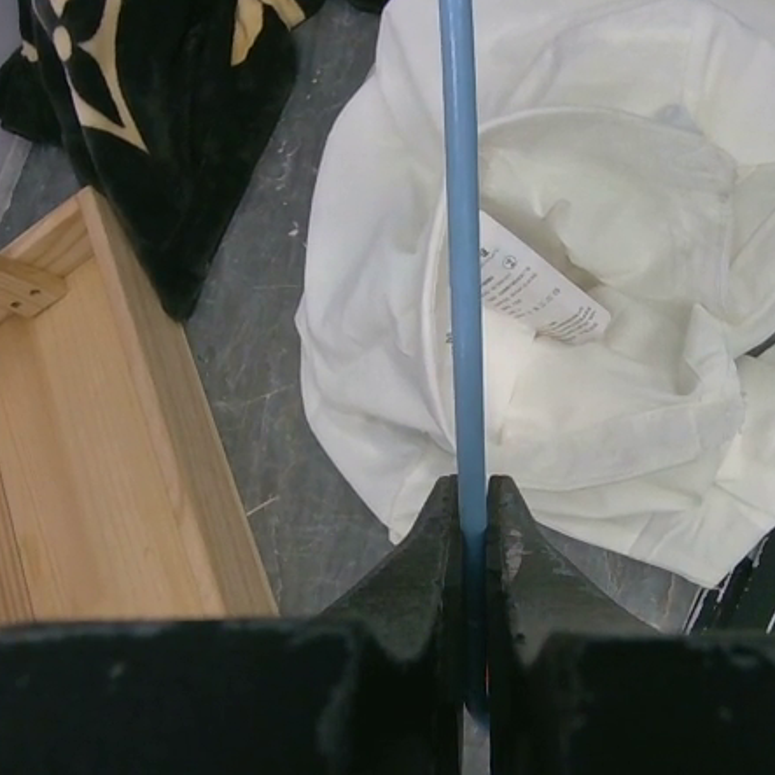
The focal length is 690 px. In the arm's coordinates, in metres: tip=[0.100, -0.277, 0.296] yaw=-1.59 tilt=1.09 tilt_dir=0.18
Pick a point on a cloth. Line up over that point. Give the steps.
Cloth: at (630, 459)
Going straight down, the gripper lands at: (636, 501)
Error right in the picture ≈ 0.006 m
Error up in the picture ≈ 0.019 m
Picture right, in the arm's axes = (cos(yaw), sin(yaw)) = (cos(-1.59), sin(-1.59)) = (-0.019, -1.000)
Picture up, in the arm's axes = (-sin(yaw), cos(yaw)) = (1.000, -0.019)
Move = error right × picture right + error up × picture up = 0.006 × (-0.019, -1.000) + 0.019 × (1.000, -0.019) = (0.019, -0.006) m
Target = tip + move = (0.100, -0.277) + (0.019, -0.006) = (0.119, -0.283) m
Distance to move = √(0.019² + (-0.006)²) = 0.01992 m
Already lined up (within 0.02 m)? 0.01992 < 0.02, so yes
